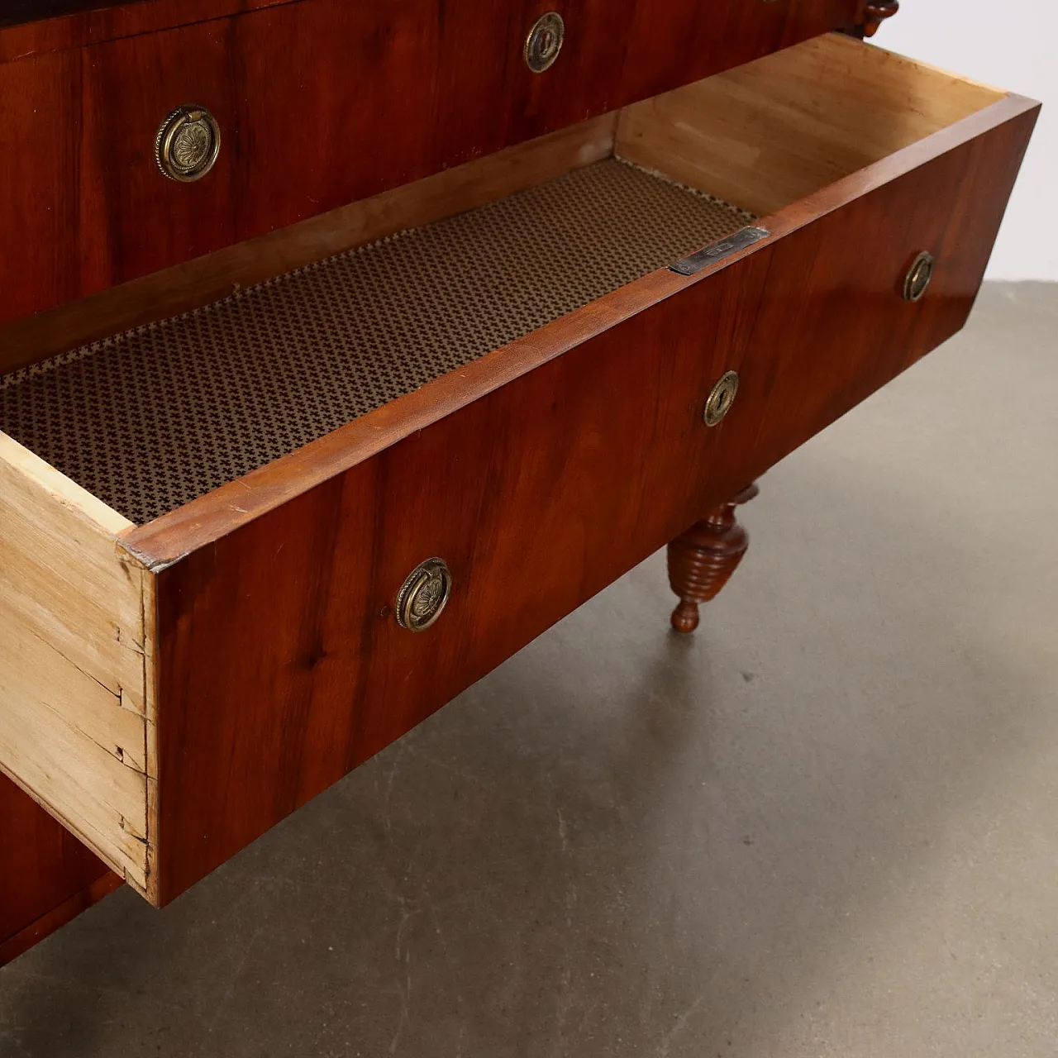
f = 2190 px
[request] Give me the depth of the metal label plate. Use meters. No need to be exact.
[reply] Approx. 1.8 meters
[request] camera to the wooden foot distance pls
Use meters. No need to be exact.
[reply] Approx. 2.7 meters
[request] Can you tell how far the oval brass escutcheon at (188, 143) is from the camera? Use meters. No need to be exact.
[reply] Approx. 1.6 meters
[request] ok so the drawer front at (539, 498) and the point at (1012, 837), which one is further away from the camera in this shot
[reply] The point at (1012, 837)
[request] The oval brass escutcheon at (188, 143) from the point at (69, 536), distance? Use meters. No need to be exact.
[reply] Approx. 0.4 meters
